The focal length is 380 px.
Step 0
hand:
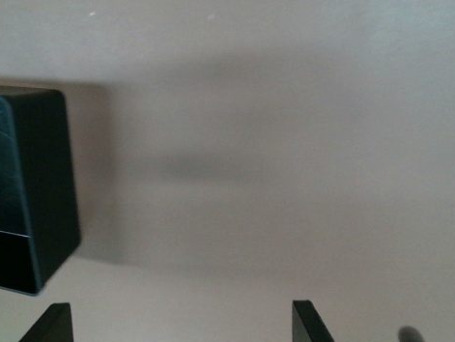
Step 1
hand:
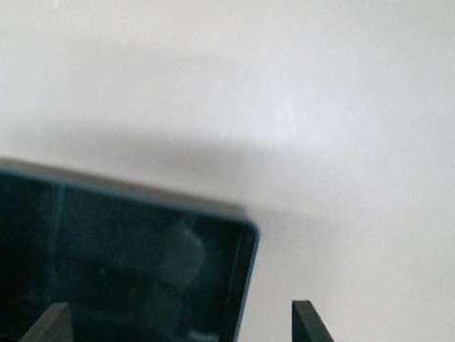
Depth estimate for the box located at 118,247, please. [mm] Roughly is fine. 440 mm
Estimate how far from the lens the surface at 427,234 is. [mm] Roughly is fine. 425 mm
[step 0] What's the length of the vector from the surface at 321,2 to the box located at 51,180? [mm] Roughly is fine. 352 mm
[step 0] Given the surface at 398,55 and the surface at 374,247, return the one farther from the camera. the surface at 374,247
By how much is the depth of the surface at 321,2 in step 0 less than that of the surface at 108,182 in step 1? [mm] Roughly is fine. 77 mm
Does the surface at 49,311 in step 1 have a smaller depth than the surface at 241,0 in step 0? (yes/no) yes
